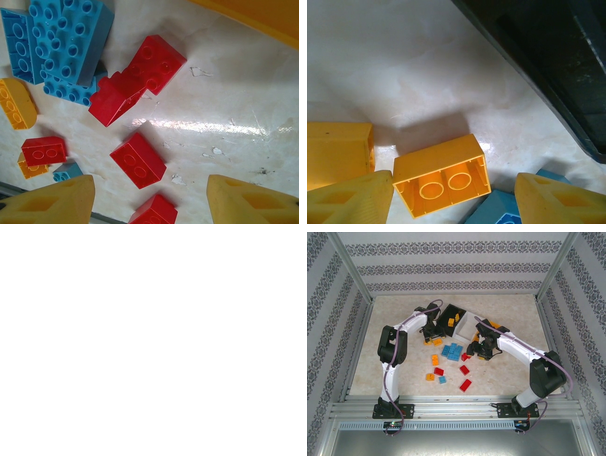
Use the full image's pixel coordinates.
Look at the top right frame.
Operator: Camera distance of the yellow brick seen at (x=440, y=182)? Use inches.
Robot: 3.7 inches
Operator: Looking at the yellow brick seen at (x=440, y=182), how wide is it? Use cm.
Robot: 4.6 centimeters
